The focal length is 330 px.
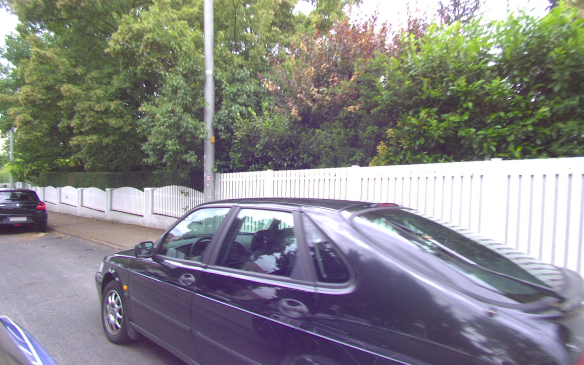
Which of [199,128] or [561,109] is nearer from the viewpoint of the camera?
[561,109]

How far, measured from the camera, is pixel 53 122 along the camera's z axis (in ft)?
36.6

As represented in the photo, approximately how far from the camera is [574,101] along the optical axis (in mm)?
3979

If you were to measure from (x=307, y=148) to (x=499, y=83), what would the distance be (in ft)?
11.5

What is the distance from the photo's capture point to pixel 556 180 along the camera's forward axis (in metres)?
4.02

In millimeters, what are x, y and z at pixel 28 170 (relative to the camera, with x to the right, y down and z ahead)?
(-18011, -789, 22037)

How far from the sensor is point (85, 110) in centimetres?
1023

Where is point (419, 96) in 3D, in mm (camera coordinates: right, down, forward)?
(2084, -1370, 5346)

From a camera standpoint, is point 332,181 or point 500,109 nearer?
point 500,109

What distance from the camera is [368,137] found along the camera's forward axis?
6.06m

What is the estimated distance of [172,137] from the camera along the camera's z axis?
7754mm

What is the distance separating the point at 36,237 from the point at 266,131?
27.3 feet

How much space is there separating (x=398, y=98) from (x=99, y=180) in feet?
47.3

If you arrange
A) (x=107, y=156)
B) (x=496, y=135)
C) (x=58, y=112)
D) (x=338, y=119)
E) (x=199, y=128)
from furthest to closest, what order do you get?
(x=107, y=156)
(x=58, y=112)
(x=199, y=128)
(x=338, y=119)
(x=496, y=135)

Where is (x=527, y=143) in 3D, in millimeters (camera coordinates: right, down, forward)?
(3159, -512, 4413)

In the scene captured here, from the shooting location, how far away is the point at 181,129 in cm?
766

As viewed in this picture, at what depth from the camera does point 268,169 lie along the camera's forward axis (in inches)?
299

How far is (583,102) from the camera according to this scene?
156 inches

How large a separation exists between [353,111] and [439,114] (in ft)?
4.68

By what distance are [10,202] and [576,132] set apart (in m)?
14.1

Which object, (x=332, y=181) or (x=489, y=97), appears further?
(x=332, y=181)

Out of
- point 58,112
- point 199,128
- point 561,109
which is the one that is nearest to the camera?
point 561,109

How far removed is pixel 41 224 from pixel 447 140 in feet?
41.3
